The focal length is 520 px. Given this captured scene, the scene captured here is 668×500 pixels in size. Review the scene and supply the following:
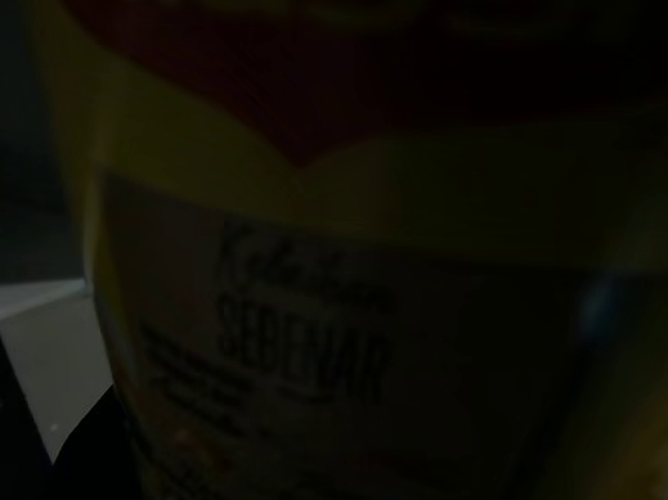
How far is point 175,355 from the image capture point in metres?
0.066

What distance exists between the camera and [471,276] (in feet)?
0.181

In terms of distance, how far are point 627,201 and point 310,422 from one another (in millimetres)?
43

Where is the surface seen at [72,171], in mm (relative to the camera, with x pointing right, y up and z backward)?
(-35, 11, -67)

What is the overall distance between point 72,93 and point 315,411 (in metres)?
0.049

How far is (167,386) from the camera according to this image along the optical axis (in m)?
0.068

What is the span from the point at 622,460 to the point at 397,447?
29mm

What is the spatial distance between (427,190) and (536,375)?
0.026m

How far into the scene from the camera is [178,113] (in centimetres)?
5.5

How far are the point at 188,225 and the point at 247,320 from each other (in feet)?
0.043

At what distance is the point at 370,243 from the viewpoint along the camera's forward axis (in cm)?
5.5

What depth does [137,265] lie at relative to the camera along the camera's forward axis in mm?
64

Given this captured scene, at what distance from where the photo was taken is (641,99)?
5.0 centimetres

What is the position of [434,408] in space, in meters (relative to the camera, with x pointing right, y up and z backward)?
(0.012, -0.019, -0.062)

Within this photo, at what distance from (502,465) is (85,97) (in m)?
0.068

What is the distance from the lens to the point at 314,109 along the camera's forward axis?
52 millimetres

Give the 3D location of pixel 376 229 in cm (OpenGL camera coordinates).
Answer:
(0.4, 0.2, -5.5)

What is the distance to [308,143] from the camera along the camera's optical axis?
53 millimetres
